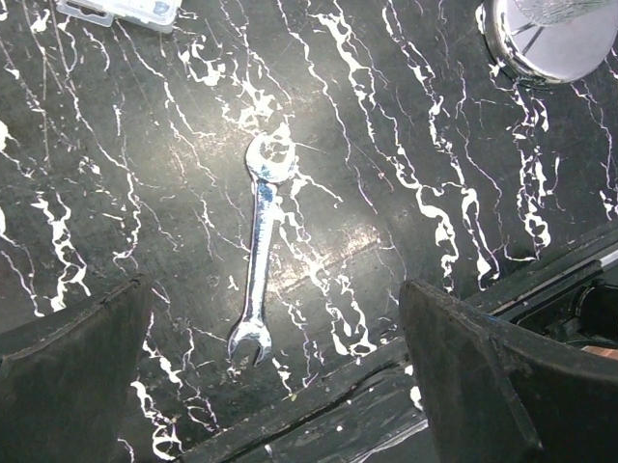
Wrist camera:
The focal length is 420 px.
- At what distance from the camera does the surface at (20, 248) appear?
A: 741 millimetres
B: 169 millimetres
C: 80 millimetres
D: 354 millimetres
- D
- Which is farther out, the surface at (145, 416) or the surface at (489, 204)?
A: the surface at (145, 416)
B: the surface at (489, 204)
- B
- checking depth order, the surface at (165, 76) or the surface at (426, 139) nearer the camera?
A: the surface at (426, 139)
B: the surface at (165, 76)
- B
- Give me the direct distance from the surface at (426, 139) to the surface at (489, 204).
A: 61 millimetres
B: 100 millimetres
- B
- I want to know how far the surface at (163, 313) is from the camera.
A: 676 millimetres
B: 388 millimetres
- B
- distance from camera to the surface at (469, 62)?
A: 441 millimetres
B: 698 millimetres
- A
